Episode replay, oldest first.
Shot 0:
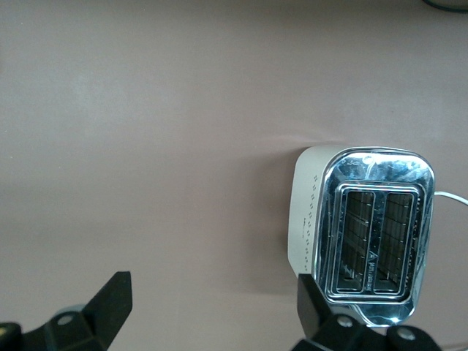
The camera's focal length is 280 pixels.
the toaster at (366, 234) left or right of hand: right
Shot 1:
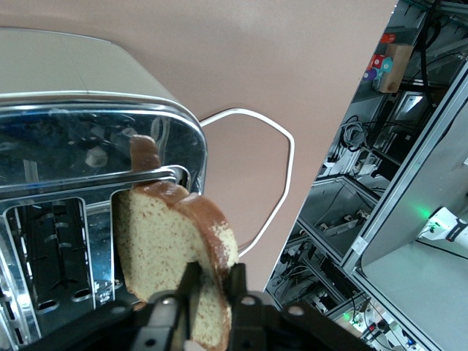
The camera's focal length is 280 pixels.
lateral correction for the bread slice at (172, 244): left
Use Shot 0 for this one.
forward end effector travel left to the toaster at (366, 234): 8.4 inches
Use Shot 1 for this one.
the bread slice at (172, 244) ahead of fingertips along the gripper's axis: 0.4 inches
